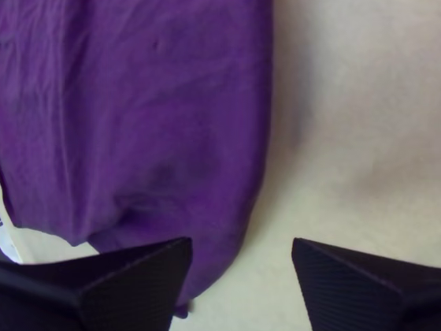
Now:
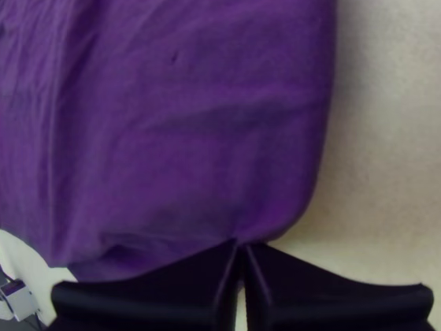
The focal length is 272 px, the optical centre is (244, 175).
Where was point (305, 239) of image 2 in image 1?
[281, 175]
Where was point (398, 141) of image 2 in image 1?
[345, 83]
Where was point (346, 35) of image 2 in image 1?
[290, 3]
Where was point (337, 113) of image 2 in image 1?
[290, 67]
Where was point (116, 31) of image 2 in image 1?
[106, 28]
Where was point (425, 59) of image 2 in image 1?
[360, 12]
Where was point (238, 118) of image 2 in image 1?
[212, 83]
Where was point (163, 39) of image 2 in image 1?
[146, 30]
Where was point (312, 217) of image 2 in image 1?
[284, 155]
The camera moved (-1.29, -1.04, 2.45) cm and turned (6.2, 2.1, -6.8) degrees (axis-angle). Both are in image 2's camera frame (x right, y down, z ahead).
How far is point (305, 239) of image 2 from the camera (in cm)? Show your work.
In image 1: (281, 175)
Lens distortion: small
Corrected for the turn = (281, 175) rotated by (-6.2, -2.1, 6.8) degrees = (269, 208)
Shift in x = 269 - 305 = -36 px
Pixels from centre = 269 - 244 = 25 px
Depth = (focal length * move right - pixels from centre * move ahead) / shift = (272 * (-1.29) - 25 * 2.45) / (-36) = (-350.88 - 61.25) / (-36) = -412.13 / (-36) = 11.4 cm
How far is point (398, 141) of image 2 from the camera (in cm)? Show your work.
In image 1: (345, 83)
Lens distortion: too large to triangulate
Depth by eye ≈ 8.7 cm
